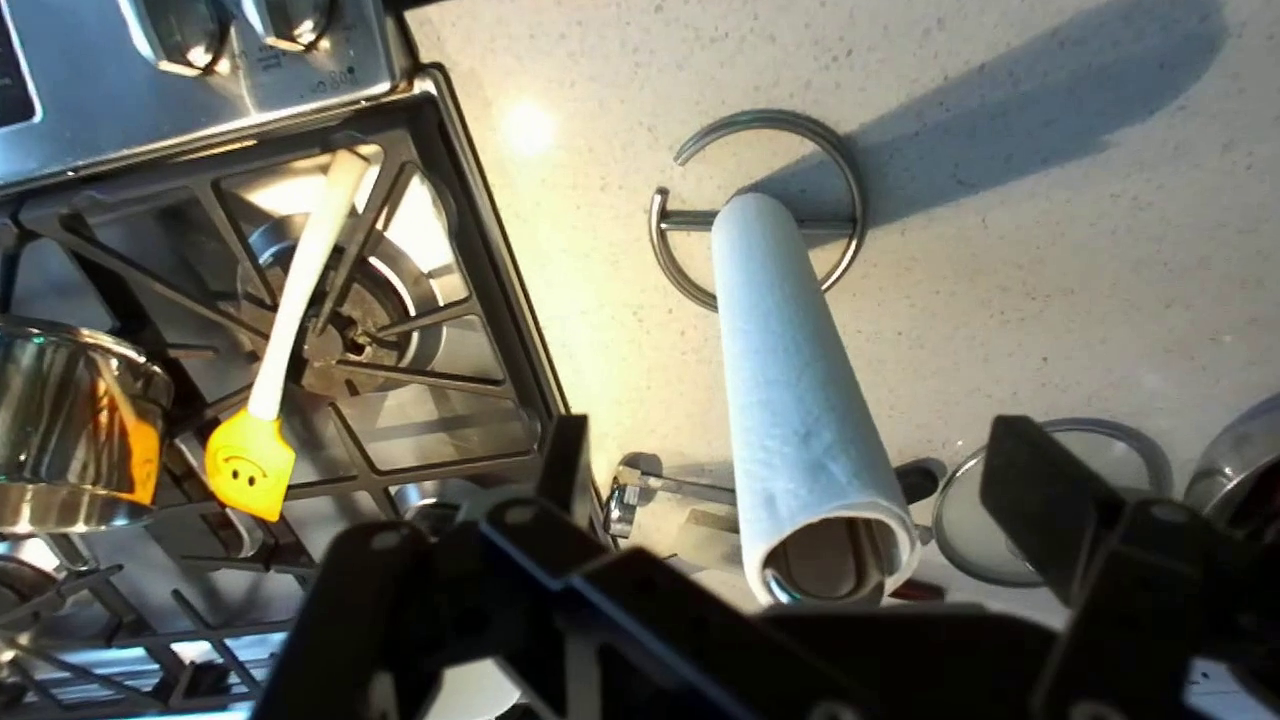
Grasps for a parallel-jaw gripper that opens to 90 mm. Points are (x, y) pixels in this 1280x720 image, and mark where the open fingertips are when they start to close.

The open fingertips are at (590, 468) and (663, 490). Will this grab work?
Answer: Yes

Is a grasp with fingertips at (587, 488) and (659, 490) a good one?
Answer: Yes

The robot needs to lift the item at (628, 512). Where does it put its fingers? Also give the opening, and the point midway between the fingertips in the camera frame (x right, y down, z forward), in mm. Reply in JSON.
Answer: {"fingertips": [[599, 480], [650, 490]], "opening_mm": 41, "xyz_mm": [-16, 98, 580]}

